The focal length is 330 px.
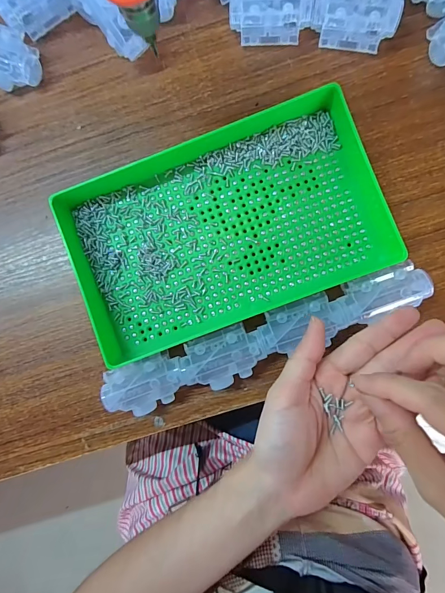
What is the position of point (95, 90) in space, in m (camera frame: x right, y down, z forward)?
(-0.117, -0.189, 0.308)

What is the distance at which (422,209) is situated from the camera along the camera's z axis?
0.933ft

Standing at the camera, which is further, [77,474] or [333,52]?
[77,474]

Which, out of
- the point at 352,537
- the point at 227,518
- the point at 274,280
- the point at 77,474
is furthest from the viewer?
the point at 77,474

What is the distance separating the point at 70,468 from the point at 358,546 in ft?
4.787

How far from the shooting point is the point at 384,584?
0.303 meters

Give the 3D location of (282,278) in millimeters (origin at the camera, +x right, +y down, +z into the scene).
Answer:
(51, -15, 278)

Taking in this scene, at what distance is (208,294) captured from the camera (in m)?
0.281

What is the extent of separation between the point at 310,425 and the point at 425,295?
0.139 m

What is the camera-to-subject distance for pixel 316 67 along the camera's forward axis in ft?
0.969

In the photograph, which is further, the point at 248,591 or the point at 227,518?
the point at 248,591

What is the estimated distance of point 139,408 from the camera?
27.4cm

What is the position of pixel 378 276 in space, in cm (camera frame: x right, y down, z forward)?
(12.2, -1.5, 25.7)

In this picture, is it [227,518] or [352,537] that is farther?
[352,537]

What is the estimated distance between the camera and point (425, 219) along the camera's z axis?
11.18 inches

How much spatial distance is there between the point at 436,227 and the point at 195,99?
0.790ft

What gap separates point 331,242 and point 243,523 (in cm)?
22.0

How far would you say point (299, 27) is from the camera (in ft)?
0.940

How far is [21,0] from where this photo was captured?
28.5 cm

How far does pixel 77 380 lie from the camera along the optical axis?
296mm

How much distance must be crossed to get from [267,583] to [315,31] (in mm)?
496

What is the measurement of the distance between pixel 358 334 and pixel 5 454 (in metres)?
0.318

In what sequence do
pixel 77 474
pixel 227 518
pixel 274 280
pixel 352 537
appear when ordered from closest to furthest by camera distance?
pixel 227 518 → pixel 274 280 → pixel 352 537 → pixel 77 474
